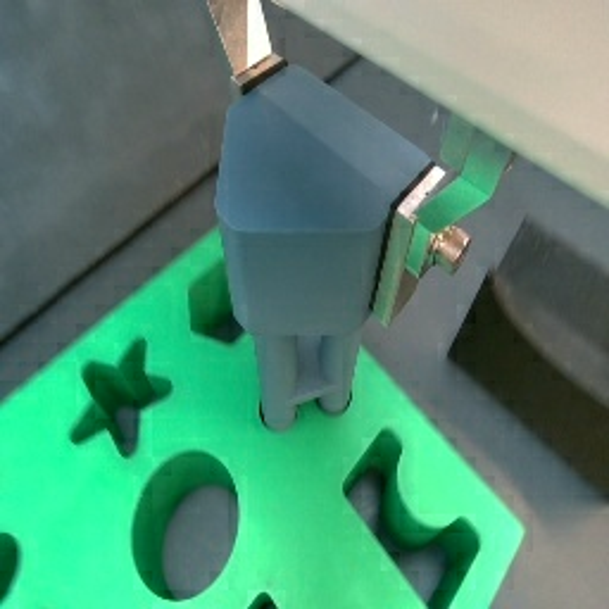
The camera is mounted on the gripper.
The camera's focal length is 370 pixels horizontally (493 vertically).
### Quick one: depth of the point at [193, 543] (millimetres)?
220 millimetres

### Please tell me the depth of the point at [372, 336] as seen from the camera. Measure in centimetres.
28.8 centimetres

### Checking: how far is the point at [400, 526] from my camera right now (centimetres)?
20.4 centimetres

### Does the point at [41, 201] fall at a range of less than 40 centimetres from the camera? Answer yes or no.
yes

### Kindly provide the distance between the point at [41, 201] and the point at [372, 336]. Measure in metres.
0.263 metres

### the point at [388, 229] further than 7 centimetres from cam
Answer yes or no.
yes

